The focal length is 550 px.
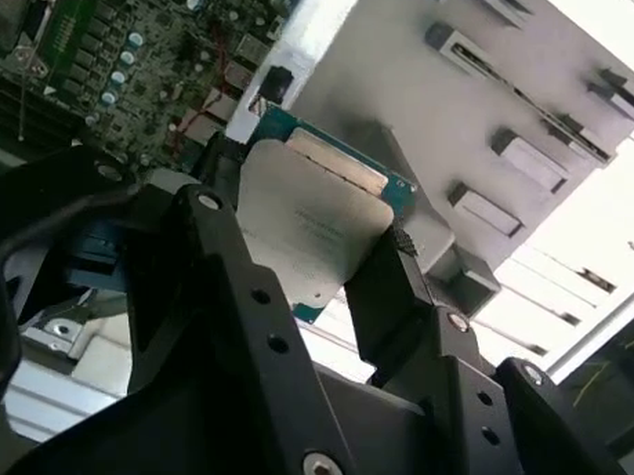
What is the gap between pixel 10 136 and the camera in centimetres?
34.5

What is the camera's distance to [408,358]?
0.12 meters

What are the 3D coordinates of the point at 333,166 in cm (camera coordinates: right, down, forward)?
(0.4, -1.8, 14.2)

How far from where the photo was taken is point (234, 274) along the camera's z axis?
3.53 inches

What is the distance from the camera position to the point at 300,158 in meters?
0.14

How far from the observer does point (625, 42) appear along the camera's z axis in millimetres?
370

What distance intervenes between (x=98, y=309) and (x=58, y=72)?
17.0 centimetres

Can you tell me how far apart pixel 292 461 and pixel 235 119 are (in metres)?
0.16

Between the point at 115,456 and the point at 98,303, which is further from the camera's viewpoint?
the point at 98,303

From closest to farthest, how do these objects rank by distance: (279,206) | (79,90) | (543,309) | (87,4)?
(279,206) < (87,4) < (79,90) < (543,309)

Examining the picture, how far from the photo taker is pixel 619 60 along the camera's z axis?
37.0 cm

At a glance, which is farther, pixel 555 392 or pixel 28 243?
pixel 555 392

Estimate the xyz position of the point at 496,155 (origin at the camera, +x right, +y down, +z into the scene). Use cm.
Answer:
(12.5, -5.7, 39.3)

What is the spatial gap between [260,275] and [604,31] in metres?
0.36

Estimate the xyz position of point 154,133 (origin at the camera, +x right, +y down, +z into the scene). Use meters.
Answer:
(-0.108, -0.069, 0.355)

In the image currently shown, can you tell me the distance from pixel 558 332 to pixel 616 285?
0.199 feet

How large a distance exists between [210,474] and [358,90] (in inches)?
12.81

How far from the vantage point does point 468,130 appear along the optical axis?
0.38m

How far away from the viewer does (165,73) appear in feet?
1.11

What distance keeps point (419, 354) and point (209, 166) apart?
6.5 cm

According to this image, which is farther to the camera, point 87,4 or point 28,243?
point 87,4

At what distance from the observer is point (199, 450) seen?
68 mm

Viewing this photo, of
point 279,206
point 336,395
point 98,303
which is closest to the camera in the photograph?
point 336,395
